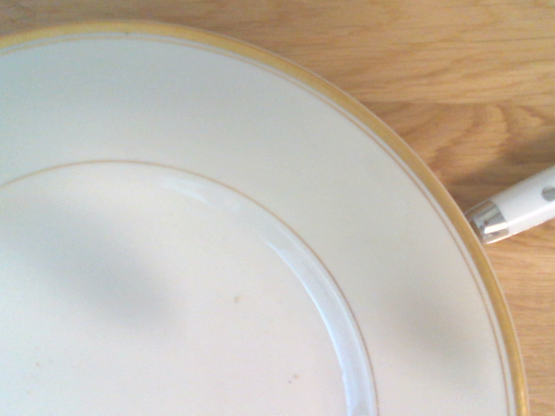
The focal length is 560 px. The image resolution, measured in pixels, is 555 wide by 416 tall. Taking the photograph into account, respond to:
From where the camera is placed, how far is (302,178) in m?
0.17

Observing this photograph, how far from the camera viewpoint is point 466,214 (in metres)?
0.18

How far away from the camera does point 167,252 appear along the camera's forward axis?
7.36 inches

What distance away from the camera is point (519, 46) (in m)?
0.19

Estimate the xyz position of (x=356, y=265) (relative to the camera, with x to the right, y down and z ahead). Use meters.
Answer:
(0.024, 0.018, 0.175)

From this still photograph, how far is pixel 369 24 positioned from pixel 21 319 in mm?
150

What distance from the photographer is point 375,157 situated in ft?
0.55

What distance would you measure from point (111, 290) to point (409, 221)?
0.322 ft

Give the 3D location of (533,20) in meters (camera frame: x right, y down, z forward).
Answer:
(0.085, -0.062, 0.189)

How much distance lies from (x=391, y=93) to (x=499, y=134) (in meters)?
0.04

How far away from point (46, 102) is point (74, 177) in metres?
0.03

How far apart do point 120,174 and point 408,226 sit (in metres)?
0.09

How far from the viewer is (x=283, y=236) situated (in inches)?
7.17

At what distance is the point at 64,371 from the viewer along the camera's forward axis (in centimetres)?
18.6

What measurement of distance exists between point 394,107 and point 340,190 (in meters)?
0.04

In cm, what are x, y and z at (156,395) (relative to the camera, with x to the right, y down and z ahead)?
(-3.9, 6.1, 18.5)

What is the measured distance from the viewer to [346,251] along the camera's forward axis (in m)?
0.17

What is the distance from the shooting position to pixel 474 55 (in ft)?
0.62
